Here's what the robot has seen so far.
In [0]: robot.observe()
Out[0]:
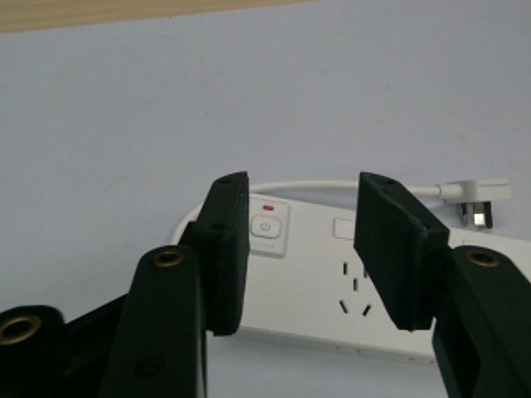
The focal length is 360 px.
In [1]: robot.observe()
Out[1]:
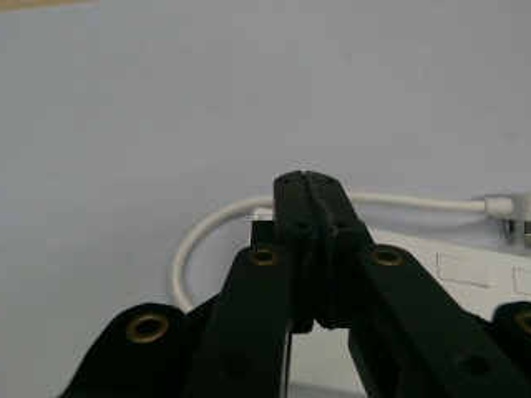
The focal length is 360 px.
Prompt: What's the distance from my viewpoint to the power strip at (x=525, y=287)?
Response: 7.6 inches

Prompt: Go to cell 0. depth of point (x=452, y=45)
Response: 15.4 inches

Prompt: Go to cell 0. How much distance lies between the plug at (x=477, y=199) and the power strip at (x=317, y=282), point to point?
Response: 5.3 inches

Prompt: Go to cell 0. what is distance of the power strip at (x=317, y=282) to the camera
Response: 8.3 inches

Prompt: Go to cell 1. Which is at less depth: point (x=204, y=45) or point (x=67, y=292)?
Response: Point (x=67, y=292)

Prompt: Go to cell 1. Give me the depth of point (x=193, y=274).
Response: 8.3 inches

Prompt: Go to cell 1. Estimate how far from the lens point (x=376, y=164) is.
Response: 10.0 inches

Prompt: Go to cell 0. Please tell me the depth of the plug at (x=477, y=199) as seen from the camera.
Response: 9.8 inches

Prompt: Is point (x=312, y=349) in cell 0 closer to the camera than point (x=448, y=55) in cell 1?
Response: Yes

